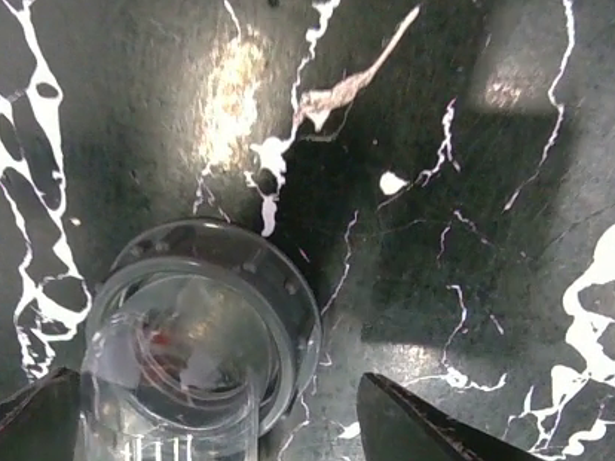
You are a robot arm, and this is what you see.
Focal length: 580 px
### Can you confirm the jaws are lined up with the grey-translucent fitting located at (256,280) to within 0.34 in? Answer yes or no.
No

